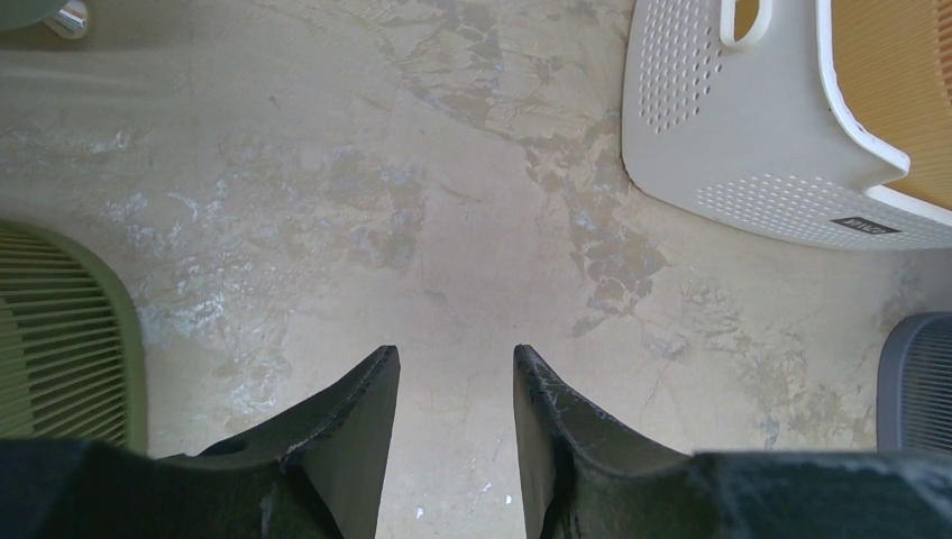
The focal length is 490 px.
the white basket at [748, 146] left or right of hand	right
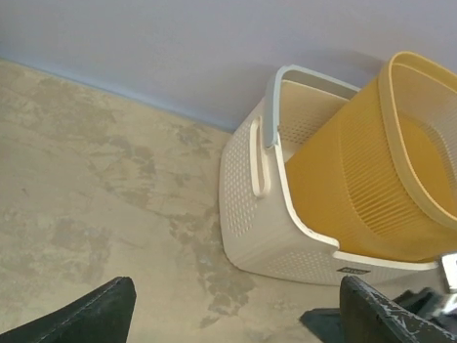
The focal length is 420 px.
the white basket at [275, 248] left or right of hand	right
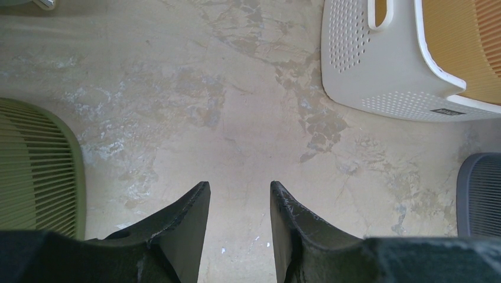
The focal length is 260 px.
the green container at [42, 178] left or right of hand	left
